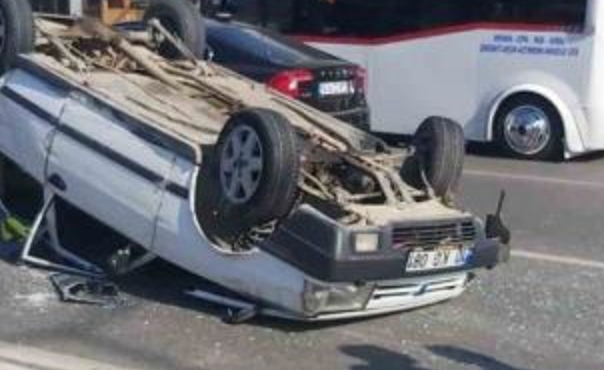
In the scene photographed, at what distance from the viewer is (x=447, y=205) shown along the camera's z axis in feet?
21.7

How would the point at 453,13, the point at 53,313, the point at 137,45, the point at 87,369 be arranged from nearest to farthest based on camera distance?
the point at 87,369
the point at 53,313
the point at 137,45
the point at 453,13

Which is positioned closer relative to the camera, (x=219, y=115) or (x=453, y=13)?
(x=219, y=115)

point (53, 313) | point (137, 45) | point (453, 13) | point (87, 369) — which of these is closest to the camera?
point (87, 369)

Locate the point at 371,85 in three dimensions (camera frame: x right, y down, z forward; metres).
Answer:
(0.80, -1.16, 14.39)

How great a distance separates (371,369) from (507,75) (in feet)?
27.2

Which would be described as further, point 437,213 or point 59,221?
point 59,221

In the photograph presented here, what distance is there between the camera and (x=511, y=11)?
13.4m

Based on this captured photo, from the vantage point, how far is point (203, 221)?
6.30 m

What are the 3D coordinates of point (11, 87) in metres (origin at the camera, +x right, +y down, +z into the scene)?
(-1.67, -0.57, 7.24)

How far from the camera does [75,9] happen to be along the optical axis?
89.6 feet

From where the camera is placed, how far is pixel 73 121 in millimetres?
6856

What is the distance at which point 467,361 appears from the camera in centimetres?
584

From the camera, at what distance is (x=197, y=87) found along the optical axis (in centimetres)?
759

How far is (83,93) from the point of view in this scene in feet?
22.6

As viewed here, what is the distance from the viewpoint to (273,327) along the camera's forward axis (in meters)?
6.34

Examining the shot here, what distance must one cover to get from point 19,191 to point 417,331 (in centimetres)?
283

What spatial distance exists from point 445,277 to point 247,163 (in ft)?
3.80

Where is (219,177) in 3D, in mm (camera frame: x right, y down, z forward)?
(-409, -40, 6186)

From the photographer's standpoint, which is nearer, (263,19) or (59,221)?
(59,221)

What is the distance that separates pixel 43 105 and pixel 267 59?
4651 millimetres

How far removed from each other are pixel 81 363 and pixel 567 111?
8547 millimetres

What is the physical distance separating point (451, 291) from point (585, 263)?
1.75 m
